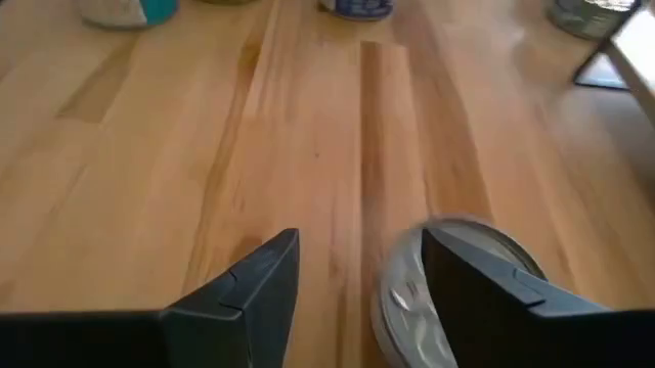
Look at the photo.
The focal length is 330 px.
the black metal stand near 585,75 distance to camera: 0.312m
